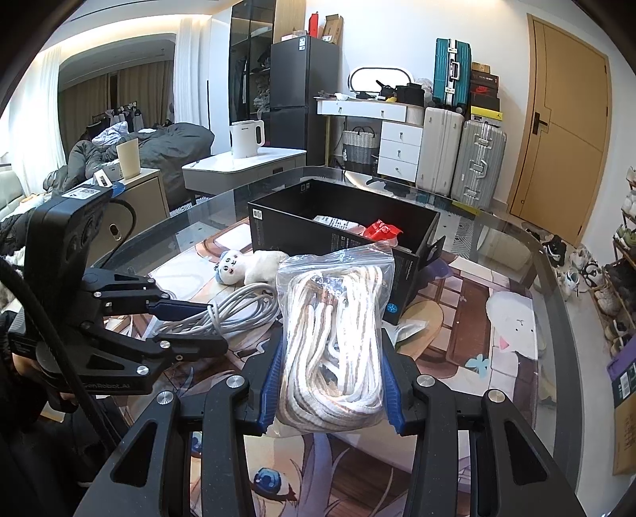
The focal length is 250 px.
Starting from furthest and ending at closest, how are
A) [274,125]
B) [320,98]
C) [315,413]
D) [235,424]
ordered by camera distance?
[274,125] → [320,98] → [315,413] → [235,424]

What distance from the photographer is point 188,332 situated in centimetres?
15.5

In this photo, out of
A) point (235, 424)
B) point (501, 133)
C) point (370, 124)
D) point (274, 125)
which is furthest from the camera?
point (274, 125)

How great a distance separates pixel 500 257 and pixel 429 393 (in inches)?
15.08

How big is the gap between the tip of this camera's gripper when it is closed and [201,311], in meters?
0.118

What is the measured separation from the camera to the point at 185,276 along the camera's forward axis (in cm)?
25.2

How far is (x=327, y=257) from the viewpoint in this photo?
15.8 centimetres

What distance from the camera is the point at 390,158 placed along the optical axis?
182.0cm

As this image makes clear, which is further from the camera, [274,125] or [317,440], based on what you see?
[274,125]

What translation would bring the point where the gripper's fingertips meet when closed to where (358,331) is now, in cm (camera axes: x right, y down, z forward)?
(1.2, -1.1, -1.9)

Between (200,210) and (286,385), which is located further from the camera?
(200,210)

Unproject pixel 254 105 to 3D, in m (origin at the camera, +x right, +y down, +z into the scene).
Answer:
(-0.879, -1.973, 2.229)

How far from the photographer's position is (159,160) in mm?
1271

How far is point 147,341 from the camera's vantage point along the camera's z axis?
0.121 metres

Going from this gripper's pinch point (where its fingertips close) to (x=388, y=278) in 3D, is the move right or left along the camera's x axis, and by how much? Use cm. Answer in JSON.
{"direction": "right", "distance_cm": 3.3}

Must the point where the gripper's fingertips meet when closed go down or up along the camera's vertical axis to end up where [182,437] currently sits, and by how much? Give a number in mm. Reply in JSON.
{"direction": "down", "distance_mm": 18}

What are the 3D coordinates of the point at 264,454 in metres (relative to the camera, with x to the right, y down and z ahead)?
(-0.042, 0.114, 0.121)

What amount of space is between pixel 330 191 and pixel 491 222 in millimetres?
423

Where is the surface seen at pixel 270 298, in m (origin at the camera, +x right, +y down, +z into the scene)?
(-0.052, 0.020, 0.209)

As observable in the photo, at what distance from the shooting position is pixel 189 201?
1.564 m

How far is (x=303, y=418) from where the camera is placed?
0.283 feet

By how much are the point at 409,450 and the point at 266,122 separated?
9.314ft

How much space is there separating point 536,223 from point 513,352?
241.7cm

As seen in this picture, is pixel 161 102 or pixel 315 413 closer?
pixel 315 413

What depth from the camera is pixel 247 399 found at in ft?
0.241

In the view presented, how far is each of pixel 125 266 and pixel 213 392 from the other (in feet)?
1.126

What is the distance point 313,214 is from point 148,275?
0.241 meters
